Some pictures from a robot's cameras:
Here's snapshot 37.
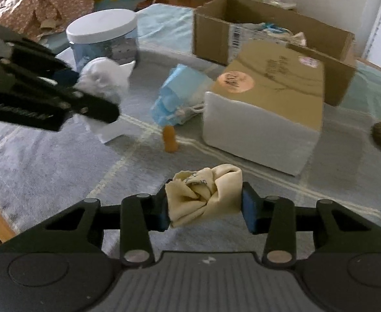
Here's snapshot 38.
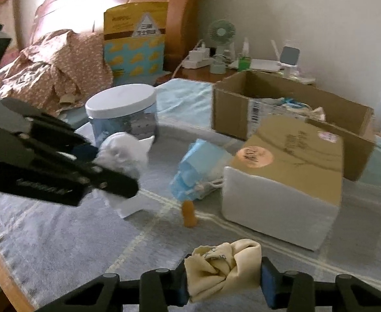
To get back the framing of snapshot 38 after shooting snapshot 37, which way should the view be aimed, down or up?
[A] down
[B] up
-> B
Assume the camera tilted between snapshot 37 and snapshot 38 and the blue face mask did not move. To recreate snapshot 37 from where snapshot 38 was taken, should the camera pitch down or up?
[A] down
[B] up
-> A
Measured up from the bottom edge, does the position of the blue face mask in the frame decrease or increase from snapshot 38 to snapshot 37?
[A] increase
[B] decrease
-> A
